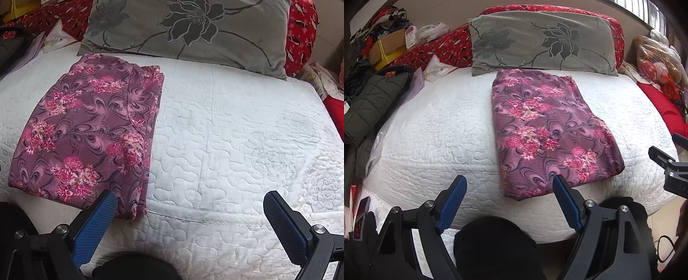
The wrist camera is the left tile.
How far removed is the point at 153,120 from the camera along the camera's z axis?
28.4 centimetres

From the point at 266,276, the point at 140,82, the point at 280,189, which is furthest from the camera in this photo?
the point at 140,82

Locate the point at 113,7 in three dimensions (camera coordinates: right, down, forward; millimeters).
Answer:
(-185, -385, 400)

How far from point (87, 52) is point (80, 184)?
452 mm

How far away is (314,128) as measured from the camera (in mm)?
316

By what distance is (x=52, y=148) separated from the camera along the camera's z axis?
0.650 ft

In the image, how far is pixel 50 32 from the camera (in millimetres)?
549

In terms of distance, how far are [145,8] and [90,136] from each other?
0.392m

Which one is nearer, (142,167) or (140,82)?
(142,167)

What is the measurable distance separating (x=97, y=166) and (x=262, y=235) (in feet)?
0.737

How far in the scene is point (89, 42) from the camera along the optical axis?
0.450 m

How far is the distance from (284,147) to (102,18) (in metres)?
0.586

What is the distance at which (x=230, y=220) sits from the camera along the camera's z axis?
7.89 inches

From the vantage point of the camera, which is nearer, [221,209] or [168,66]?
[221,209]

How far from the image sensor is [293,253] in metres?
0.058

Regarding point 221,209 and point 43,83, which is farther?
point 43,83

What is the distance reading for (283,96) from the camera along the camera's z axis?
0.385 m

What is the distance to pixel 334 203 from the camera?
7.91 inches

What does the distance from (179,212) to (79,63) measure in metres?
0.354

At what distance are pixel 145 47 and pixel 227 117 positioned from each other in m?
0.300

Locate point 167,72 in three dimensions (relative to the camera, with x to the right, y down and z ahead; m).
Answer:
(-0.012, -0.156, 0.394)

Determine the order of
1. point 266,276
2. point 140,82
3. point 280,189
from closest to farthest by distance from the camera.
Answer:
1. point 266,276
2. point 280,189
3. point 140,82

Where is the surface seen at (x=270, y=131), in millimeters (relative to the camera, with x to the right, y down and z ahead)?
(186, -15, 300)
